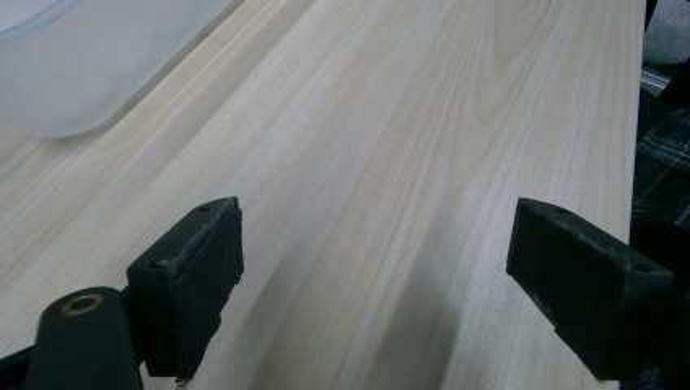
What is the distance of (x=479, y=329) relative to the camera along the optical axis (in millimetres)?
120

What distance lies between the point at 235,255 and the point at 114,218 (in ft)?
0.217

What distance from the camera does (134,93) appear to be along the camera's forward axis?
0.465 ft

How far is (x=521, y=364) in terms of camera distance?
0.116m

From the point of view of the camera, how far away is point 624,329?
6.4 centimetres

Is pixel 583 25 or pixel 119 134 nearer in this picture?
pixel 119 134

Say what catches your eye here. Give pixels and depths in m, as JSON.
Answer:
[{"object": "plaid sleeve", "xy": [663, 163], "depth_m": 0.230}]

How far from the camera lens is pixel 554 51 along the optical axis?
0.625 ft

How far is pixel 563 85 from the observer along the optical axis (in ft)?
0.588

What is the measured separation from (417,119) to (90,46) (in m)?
0.124

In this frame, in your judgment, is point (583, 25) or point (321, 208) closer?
point (321, 208)

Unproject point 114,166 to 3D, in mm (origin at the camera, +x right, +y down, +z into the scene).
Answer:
(-88, -11, 134)

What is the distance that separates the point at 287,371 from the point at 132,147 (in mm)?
104

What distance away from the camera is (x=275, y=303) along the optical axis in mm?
118

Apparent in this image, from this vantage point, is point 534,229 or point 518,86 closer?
point 534,229

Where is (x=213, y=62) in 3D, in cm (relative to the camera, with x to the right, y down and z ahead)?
(-6.0, -6.1, 16.3)

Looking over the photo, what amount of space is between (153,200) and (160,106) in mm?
45

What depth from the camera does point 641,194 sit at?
227 mm
